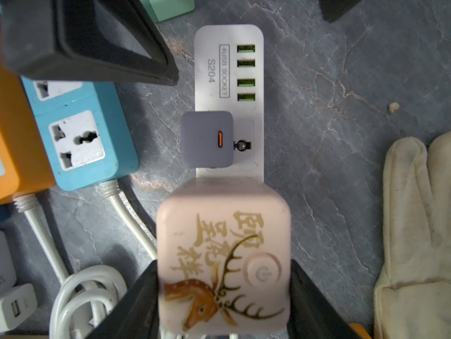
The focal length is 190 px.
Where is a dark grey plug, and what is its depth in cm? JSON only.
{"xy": [207, 137], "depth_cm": 11.0}
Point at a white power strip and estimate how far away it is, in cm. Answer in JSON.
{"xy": [229, 75], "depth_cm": 13.5}
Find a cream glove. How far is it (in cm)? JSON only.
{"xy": [432, 285], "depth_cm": 15.9}
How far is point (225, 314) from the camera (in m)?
0.075
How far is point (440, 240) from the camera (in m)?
0.157
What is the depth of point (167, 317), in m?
0.075
